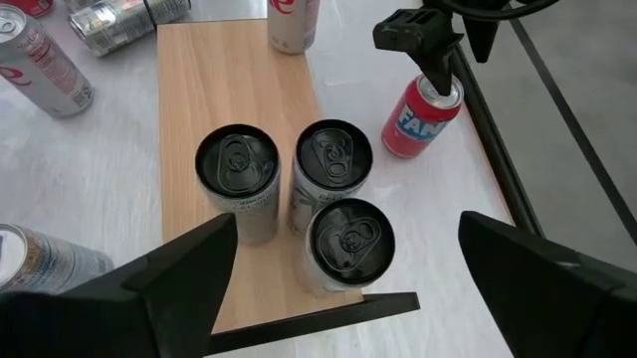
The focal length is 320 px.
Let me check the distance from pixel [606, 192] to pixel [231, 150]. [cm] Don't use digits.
One hundred ninety-seven centimetres.
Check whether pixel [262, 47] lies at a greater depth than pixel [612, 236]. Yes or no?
No.
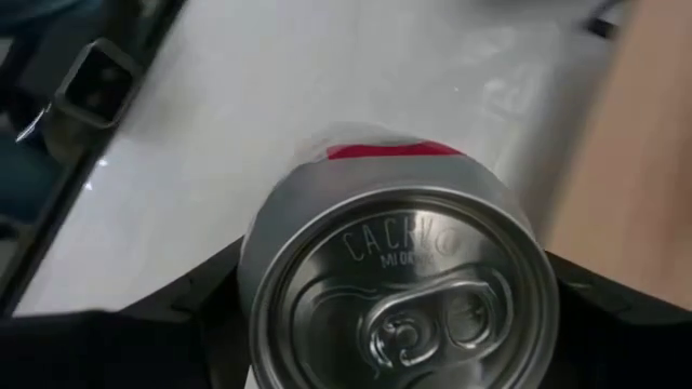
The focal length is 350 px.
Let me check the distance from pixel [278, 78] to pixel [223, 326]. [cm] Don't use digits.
Twenty-one centimetres.
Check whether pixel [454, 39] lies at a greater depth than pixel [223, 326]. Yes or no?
Yes.
